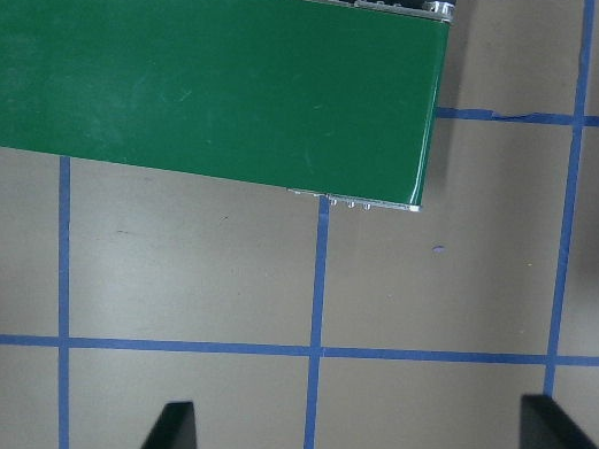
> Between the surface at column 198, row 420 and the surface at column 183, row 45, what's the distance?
My estimate is 360 mm.
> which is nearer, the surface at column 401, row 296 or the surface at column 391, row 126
I'd say the surface at column 391, row 126.
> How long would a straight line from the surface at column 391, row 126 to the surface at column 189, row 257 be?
roughly 230 mm
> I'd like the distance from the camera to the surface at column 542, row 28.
Roughly 484 mm from the viewpoint.
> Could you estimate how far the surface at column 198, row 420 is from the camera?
About 541 mm.
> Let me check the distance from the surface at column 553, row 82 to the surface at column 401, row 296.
About 252 mm, straight-line.
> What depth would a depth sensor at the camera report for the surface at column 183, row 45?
422 mm or so.
